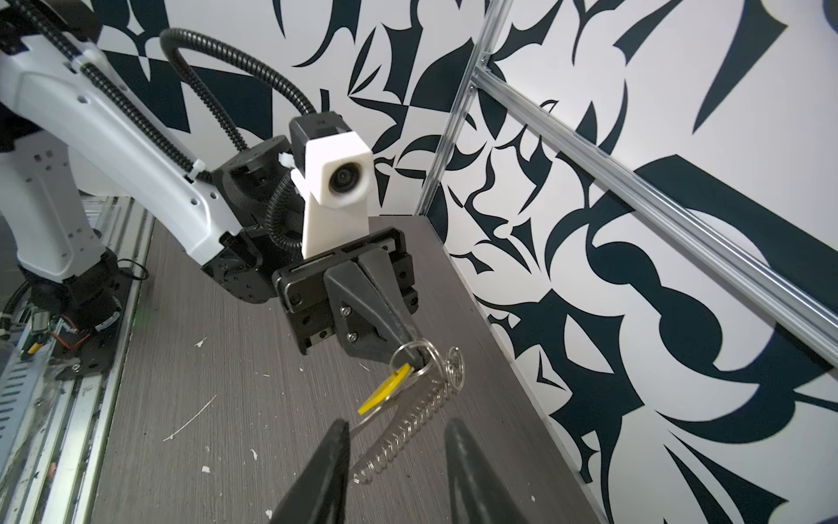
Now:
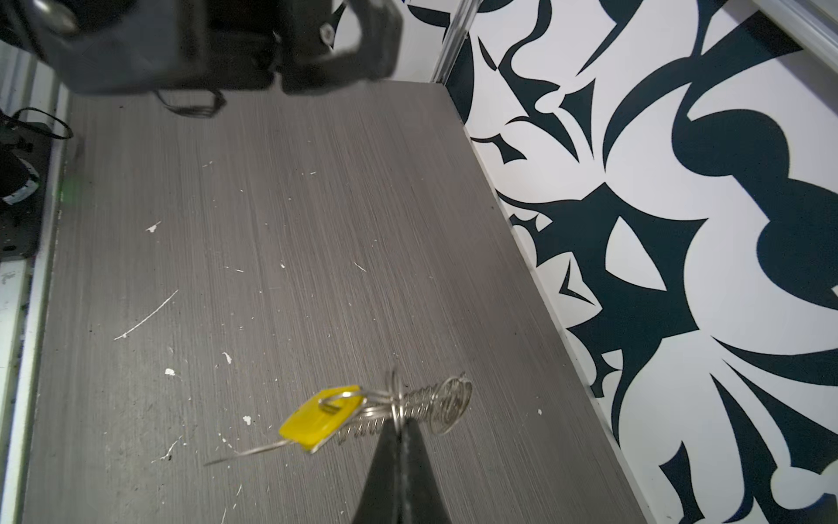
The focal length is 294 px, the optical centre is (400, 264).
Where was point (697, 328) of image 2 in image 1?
[643, 403]
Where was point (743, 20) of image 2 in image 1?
[605, 191]
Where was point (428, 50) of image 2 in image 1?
[412, 193]
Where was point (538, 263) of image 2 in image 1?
[516, 356]
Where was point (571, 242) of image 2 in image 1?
[537, 336]
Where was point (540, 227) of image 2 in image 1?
[512, 324]
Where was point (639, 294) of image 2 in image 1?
[596, 378]
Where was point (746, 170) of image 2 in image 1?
[636, 280]
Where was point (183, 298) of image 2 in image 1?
[220, 402]
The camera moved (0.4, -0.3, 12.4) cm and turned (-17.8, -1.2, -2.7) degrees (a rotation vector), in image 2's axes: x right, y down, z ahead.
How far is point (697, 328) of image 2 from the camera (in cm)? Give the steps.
Same point in image 1: (643, 403)
Lens distortion: small, but non-square pixels can throw off triangulation
Depth by eye ≈ 39.2 cm
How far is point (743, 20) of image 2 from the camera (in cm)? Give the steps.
Same point in image 1: (605, 191)
Lens distortion: small, but non-square pixels can throw off triangulation
Depth by eye ≈ 31.9 cm
